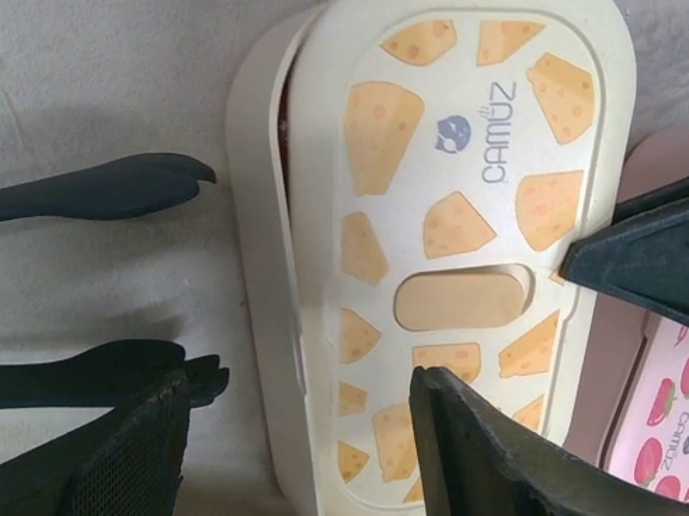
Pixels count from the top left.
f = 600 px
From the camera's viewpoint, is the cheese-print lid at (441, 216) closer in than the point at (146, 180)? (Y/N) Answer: N
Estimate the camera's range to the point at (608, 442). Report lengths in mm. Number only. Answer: 247
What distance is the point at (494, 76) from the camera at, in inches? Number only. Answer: 6.4
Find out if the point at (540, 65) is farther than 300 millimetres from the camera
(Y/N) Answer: N
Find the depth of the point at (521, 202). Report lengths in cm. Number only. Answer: 17.9
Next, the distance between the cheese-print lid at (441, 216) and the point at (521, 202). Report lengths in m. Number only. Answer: 0.026
